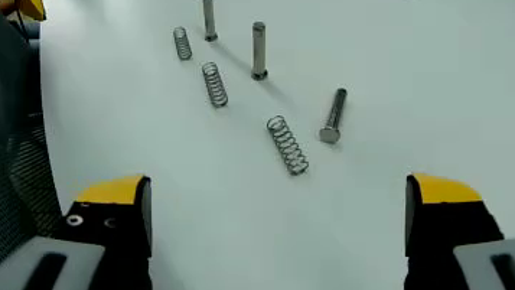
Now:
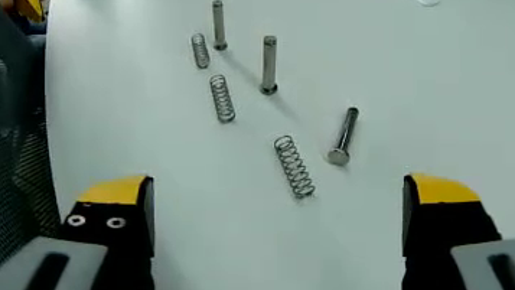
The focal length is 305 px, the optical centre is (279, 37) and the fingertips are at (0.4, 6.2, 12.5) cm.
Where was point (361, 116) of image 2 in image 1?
[349, 97]
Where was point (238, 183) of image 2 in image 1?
[233, 164]
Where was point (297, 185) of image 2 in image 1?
[291, 162]
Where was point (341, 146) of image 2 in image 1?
[331, 124]
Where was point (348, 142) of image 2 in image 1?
[338, 120]
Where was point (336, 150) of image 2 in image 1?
[327, 128]
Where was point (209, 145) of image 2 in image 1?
[204, 130]
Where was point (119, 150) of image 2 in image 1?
[116, 141]
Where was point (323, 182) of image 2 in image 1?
[316, 160]
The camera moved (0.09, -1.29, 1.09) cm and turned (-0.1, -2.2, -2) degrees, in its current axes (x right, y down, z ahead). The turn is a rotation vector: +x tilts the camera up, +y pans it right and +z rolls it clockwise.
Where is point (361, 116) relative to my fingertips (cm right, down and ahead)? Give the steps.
Same point in image 1: (349, 97)
Lens distortion: too large to triangulate
Depth: about 26.6 cm
Right of the camera: about 7.4 cm
Down from the camera: about 7.3 cm
Offset = (right, down, depth) - fingertips = (7.4, 7.3, 26.6) - (0.4, 6.2, 12.5) = (7.0, 1.1, 14.1) cm
Between the fingers? no
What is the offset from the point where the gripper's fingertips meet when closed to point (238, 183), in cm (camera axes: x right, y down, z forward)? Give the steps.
Same point in image 1: (233, 164)
Lens distortion: too large to triangulate
Depth: about 20.2 cm
Right of the camera: about -3.0 cm
Down from the camera: about 10.7 cm
Offset = (right, down, depth) - fingertips = (-3.0, 10.7, 20.2) - (0.4, 6.2, 12.5) = (-3.4, 4.5, 7.7) cm
Between the fingers? no
